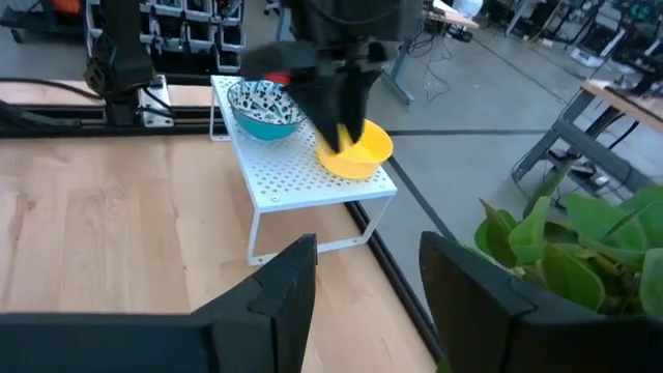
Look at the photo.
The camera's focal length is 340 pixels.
Query: Is the white perforated metal rack at (x=300, y=170) left or right of the robot hand?
Result: left
Query: Along the gripper's forward direction, how far do the fingertips have left to the white perforated metal rack at (x=300, y=170)? (Unit: meters) Roughly is fine. Leave out the unit.
Result: 0.37
